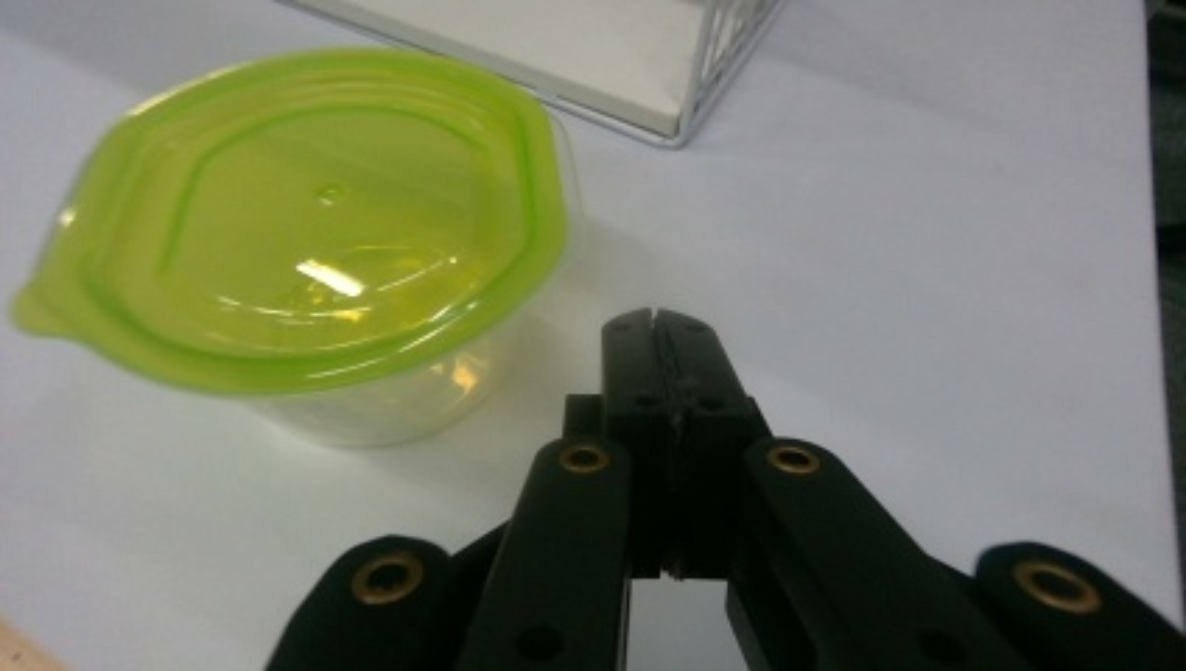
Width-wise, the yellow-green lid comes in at 10cm.
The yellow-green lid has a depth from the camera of 13cm.
